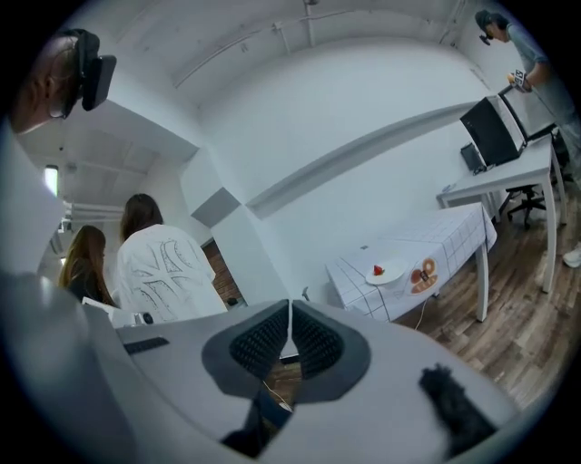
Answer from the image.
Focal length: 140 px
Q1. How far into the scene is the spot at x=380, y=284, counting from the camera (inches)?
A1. 14.8in

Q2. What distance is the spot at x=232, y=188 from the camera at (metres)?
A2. 0.997m

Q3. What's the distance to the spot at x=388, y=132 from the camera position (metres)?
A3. 0.899m

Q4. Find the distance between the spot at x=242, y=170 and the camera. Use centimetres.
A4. 102.9cm

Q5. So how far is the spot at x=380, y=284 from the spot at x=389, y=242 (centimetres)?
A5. 39.0cm

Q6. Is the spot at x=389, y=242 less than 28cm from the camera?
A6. no

